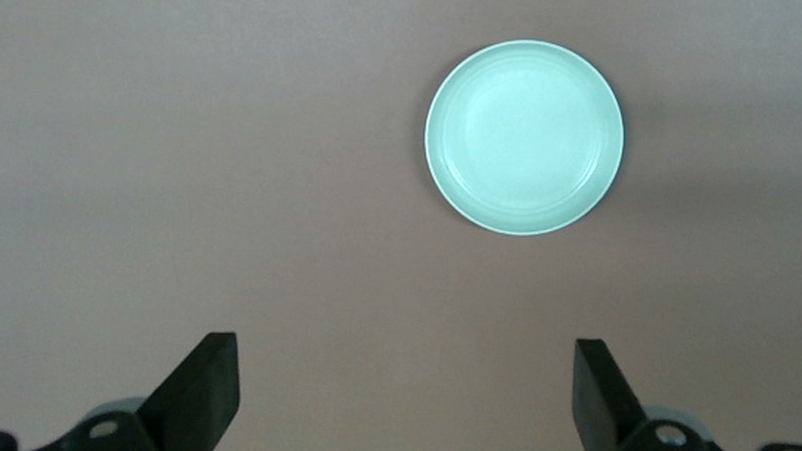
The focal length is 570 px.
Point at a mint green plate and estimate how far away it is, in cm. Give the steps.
Position in the image: (524, 133)
Opposite edges: (425, 137), (622, 137)
Apparent size = 622 - 425 = 197 px
Physical size ≈ 20.0 cm
Depth = focal length * physical size / apparent size = 570 * 20.0 / 197 = 57.9 cm
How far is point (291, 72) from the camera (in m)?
0.609
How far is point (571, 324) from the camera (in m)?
0.637
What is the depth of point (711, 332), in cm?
63.0
